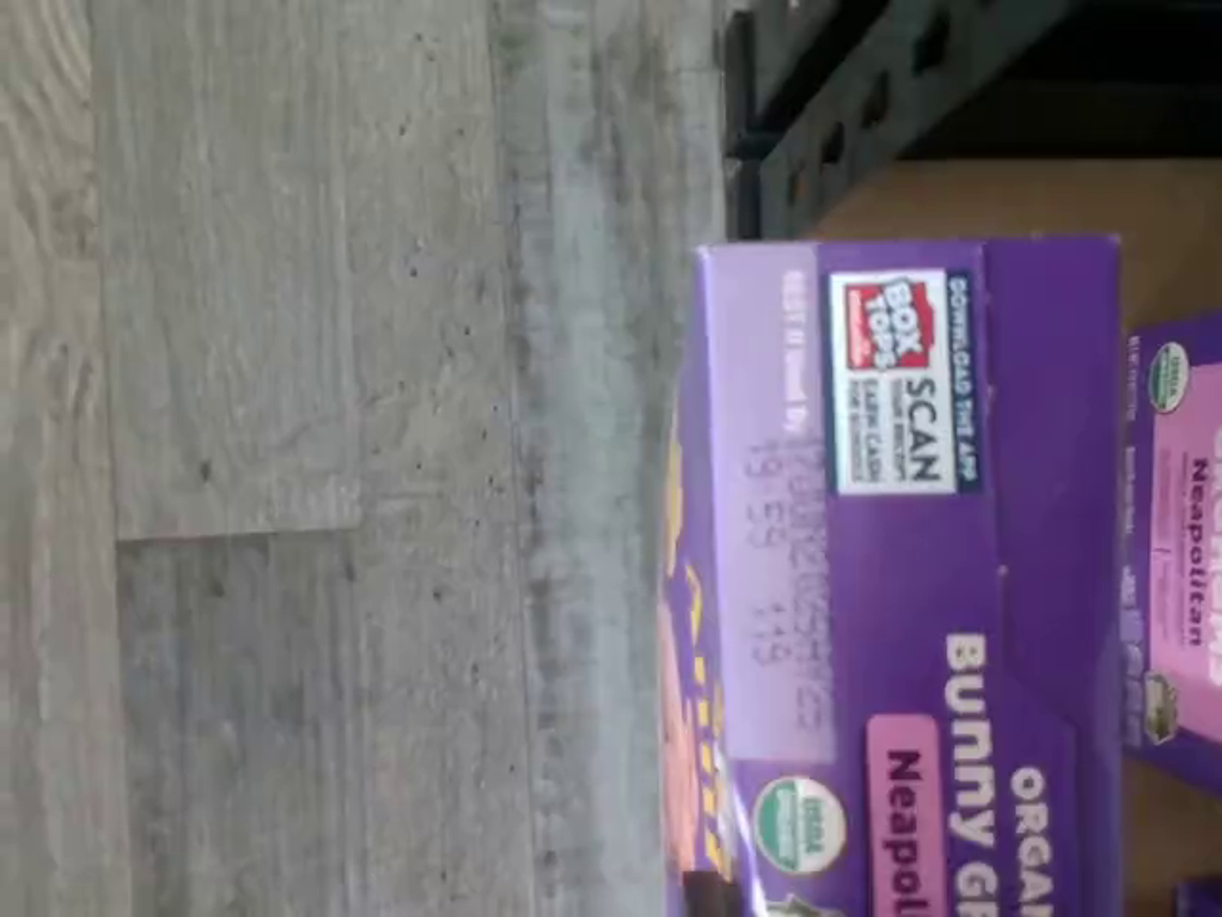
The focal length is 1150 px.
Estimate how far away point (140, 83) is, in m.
0.413
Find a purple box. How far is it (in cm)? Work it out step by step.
Pixel: (1173, 449)
Edges: (1171, 323), (1171, 770)
Size in pixels = 770 - 323 = 447 px
True size: about 13.3 cm
Depth = focal length * true size / size in pixels = 1150 * 13.3 / 447 = 34.2 cm
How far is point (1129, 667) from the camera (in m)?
0.368
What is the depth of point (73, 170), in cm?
41.1
